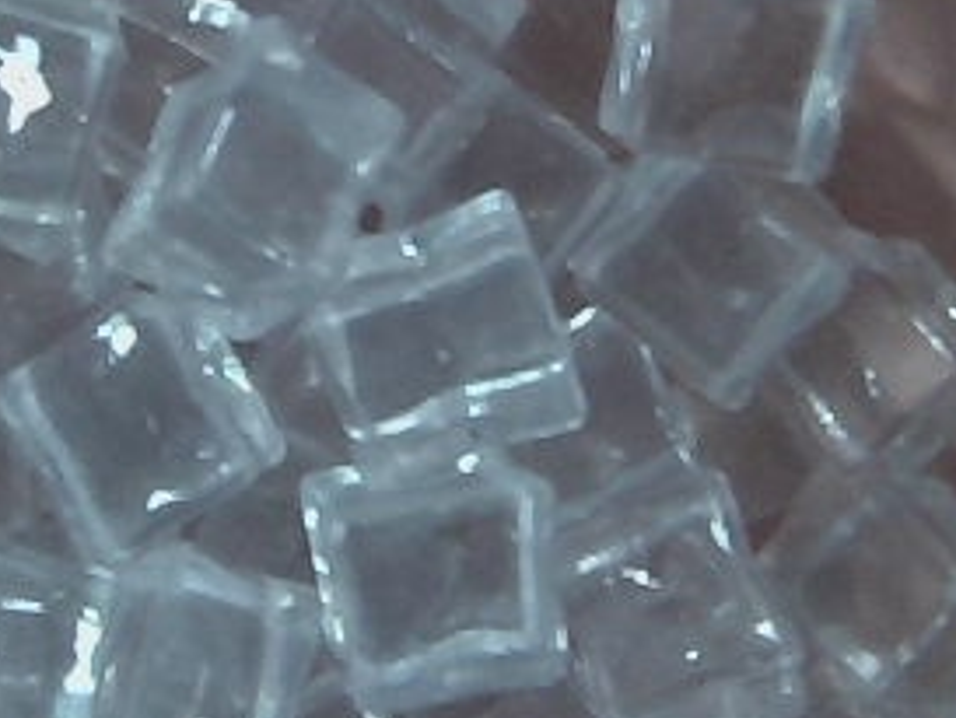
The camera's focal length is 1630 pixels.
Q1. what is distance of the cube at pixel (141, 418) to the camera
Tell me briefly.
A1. Depth: 17 cm.

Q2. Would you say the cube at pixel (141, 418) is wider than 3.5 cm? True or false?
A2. false

